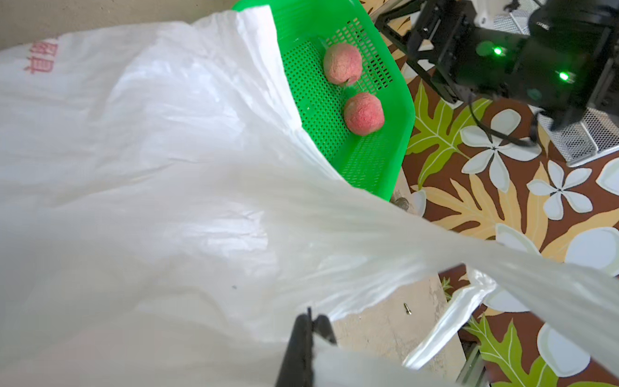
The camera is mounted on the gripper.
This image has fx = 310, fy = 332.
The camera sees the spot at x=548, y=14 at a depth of 24.1 centimeters.
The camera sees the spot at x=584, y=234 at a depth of 54.8 centimeters.
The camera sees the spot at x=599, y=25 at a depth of 22.2 centimeters.
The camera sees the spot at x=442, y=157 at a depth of 69.9 centimeters.
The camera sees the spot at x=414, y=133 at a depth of 74.0 centimeters.
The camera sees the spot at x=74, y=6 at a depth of 27.3 centimeters.
